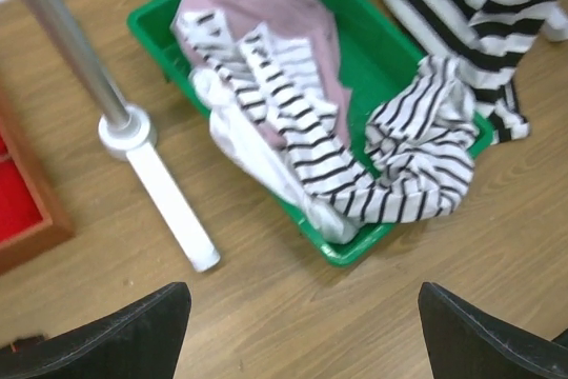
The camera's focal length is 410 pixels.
<question>is the gripper right of the dusty-pink garment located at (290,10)</question>
<answer>Yes</answer>
<question>How much does the wrist need to advance for the fingertips to be even with the dusty-pink garment? [centimeters] Just the number.</question>
<answer>43.7</answer>
